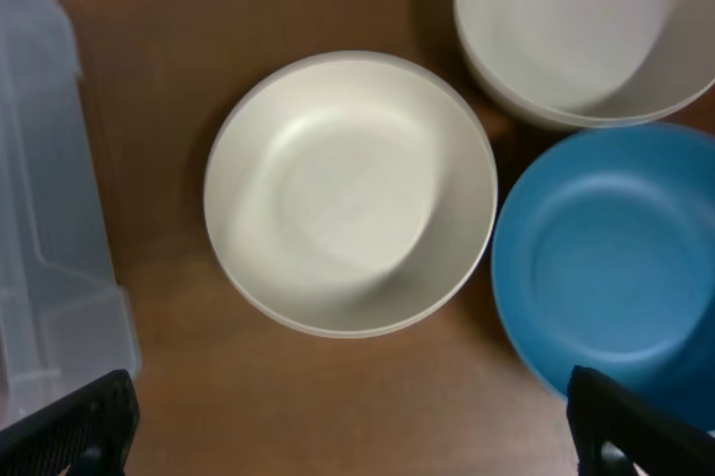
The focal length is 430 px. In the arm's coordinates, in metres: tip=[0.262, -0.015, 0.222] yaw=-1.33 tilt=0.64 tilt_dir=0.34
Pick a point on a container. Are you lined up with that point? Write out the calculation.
Container: pixel (29, 329)
Going straight down, the gripper lands at: (364, 348)
Gap right in the picture ≈ -0.171 m
Gap up in the picture ≈ 0.011 m
Picture right, in the arm's axes = (cos(yaw), sin(yaw)) = (cos(-1.33), sin(-1.33)) = (0.238, -0.971)
Picture up, in the arm's axes = (-sin(yaw), cos(yaw)) = (0.971, 0.238)
Move = gap right * picture right + gap up * picture up = -0.171 * (0.238, -0.971) + 0.011 * (0.971, 0.238) = (-0.030, 0.169) m
Target = tip + move = (0.262, -0.015) + (-0.030, 0.169) = (0.232, 0.154) m
Distance to move = sqrt((-0.030)^2 + 0.169^2) = 0.172 m
Lined up (within 0.02 m)? 0.172 >= 0.02, so no
